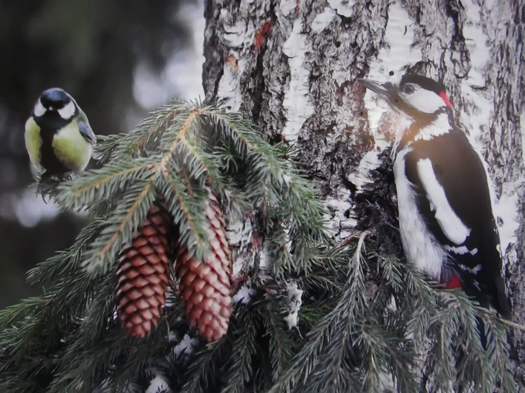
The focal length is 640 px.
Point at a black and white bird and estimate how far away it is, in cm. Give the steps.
Position in the image: (443, 194)
Edges: (403, 76), (502, 315)
Span in pixels = √((502 - 403)² + (315 - 76)²) = 259 px
Actual span ≈ 19.9 cm
Distance from the camera = focal length × actual span / span in pixels = 640 × 19.9 / 259 = 49.2 cm
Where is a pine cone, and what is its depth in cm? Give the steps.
Position in the image: (208, 278)
Edges: (206, 338), (210, 191)
Span in pixels = √((210 - 206)² + (338 - 191)²) = 147 px
Actual span ≈ 9.3 cm
Distance from the camera = focal length × actual span / span in pixels = 640 × 9.3 / 147 = 40.5 cm
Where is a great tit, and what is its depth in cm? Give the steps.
Position in the image: (59, 135)
Edges: (52, 89), (63, 175)
Span in pixels = √((63 - 52)² + (175 - 89)²) = 87 px
Actual span ≈ 7.3 cm
Distance from the camera = focal length × actual span / span in pixels = 640 × 7.3 / 87 = 53.7 cm
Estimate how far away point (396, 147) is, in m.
0.499
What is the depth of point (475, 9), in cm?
51.7
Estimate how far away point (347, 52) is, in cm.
50.8
